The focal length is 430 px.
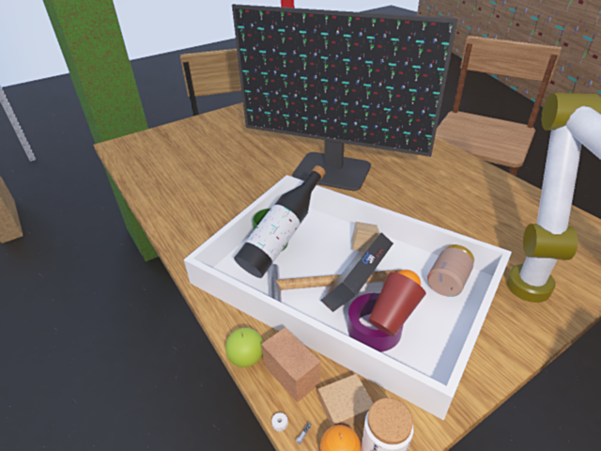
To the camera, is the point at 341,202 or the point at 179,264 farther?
the point at 341,202

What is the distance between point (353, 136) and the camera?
48.89 inches

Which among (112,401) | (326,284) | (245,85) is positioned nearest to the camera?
(326,284)

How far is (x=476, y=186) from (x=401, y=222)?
1.201 ft

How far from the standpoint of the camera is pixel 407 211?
1180 mm

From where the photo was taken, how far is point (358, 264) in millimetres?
874

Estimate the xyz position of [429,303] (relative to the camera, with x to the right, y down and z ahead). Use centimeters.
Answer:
(27.9, 16.9, 92.5)

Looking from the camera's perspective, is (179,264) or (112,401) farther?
(112,401)

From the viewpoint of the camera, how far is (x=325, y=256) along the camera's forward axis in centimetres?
104.9

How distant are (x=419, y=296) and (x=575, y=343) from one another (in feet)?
4.393

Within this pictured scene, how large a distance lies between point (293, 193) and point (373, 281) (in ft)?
0.882

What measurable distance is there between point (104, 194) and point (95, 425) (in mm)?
1512

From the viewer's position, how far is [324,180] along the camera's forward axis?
1292 mm

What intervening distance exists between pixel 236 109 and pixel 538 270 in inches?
49.58

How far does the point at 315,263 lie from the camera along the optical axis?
1030mm

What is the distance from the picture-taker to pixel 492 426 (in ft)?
4.850

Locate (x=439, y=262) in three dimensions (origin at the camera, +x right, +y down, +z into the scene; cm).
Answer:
(30.1, 8.0, 92.3)

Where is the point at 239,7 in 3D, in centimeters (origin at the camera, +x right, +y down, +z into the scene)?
(-16.0, -57.5, 113.3)

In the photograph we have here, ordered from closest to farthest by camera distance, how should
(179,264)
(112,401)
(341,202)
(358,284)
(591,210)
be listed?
1. (358,284)
2. (179,264)
3. (341,202)
4. (112,401)
5. (591,210)

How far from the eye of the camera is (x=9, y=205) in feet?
7.707

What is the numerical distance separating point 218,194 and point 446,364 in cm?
78.1

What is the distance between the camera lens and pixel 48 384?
1.645m

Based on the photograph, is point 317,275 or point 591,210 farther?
point 591,210
